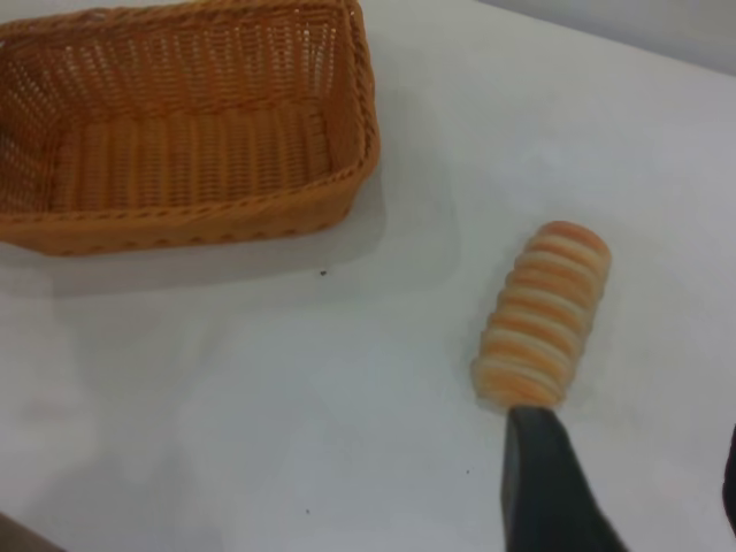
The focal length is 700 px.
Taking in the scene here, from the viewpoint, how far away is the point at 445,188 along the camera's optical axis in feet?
1.872

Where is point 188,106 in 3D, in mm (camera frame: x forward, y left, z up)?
(605, 149, 151)

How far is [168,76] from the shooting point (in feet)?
1.906

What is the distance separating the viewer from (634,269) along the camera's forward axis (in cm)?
52.5

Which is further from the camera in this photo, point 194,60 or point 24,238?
point 194,60

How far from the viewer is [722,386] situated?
47.6 cm

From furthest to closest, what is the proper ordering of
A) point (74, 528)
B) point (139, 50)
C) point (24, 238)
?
point (139, 50) > point (24, 238) > point (74, 528)

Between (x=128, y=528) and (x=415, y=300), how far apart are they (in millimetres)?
245

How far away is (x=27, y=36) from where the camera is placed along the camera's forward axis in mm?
524

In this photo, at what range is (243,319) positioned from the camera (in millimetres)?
515

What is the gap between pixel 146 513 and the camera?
446 millimetres

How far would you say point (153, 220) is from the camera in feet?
1.501

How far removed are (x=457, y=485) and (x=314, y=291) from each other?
17.4cm

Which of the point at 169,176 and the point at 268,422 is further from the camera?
the point at 169,176

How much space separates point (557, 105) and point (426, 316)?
0.788ft

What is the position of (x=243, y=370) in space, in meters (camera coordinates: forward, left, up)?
(0.494, 0.084, -0.063)

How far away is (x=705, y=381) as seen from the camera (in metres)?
0.479

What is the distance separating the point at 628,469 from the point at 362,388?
0.179m

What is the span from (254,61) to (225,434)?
0.989 ft

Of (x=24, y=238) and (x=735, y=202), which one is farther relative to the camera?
(x=735, y=202)

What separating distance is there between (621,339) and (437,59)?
30.9 centimetres

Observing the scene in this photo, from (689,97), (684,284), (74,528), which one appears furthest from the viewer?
(689,97)

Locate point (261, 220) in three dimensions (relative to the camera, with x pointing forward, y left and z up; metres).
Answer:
(0.490, 0.070, 0.043)
